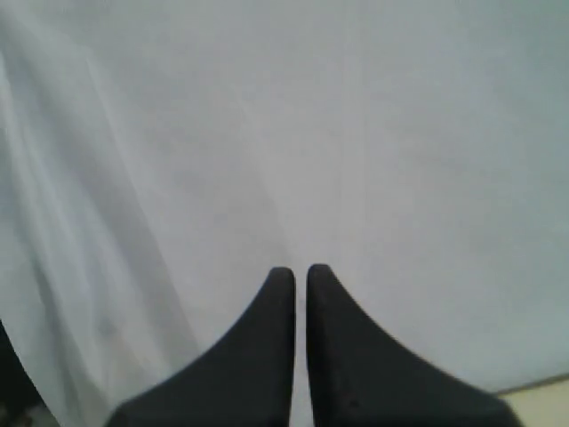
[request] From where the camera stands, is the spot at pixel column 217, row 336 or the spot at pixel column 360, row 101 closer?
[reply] the spot at pixel column 360, row 101
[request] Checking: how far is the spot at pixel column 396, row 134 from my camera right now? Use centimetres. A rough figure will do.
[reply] 51cm
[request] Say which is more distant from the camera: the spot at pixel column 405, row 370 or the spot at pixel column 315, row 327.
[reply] the spot at pixel column 315, row 327
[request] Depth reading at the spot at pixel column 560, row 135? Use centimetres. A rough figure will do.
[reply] 49cm
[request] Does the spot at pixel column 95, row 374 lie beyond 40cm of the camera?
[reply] yep
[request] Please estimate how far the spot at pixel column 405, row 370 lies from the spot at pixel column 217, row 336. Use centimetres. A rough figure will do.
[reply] 58cm
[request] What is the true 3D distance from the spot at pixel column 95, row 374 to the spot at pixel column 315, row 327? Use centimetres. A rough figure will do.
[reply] 61cm
